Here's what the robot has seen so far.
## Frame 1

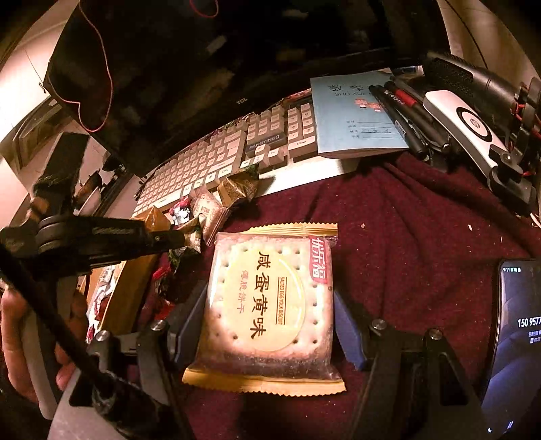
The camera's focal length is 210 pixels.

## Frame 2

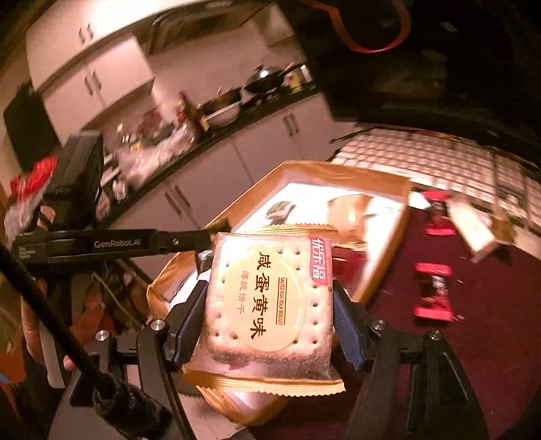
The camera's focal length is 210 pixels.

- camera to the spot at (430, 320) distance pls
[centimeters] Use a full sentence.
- From where the picture was taken, the spot at (430, 320) is about 13.0 centimetres away.
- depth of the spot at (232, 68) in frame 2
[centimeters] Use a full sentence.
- The picture puts the spot at (232, 68) in frame 2 at a depth of 122.0 centimetres.
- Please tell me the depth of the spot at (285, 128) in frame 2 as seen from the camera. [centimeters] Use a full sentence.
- The spot at (285, 128) in frame 2 lies at roughly 110.7 centimetres from the camera.
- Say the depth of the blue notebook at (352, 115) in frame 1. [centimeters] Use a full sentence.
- From where the picture was taken, the blue notebook at (352, 115) in frame 1 is about 17.5 centimetres away.
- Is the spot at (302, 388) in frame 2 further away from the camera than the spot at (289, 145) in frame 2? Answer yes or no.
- No
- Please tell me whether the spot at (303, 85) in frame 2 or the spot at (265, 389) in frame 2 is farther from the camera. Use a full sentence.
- Looking at the spot at (303, 85) in frame 2 and the spot at (265, 389) in frame 2, the one further back is the spot at (303, 85) in frame 2.
